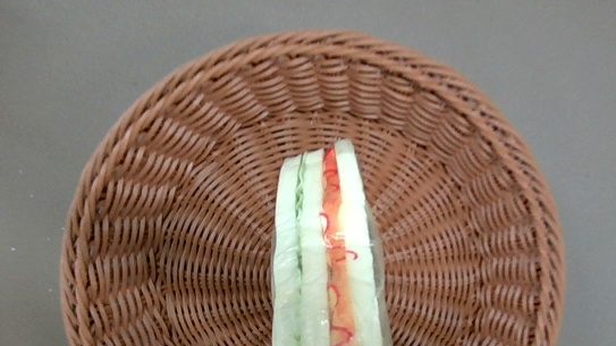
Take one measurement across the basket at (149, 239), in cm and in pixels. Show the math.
Actual size ≈ 29.0 cm
Edge pixels: (61, 264), (564, 264)
Apparent size = 564 − 61 = 503 px
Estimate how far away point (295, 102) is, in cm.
27.8
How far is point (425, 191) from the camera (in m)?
0.293
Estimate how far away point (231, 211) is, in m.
0.287
